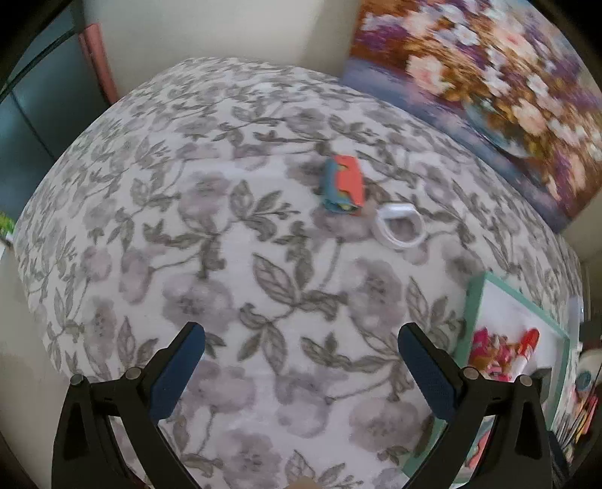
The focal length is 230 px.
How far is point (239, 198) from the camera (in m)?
0.237
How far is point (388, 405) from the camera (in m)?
0.167
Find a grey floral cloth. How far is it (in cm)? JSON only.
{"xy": [183, 207], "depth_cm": 22.9}
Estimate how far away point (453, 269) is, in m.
0.220
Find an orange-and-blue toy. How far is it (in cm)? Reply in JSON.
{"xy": [341, 179], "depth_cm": 23.1}
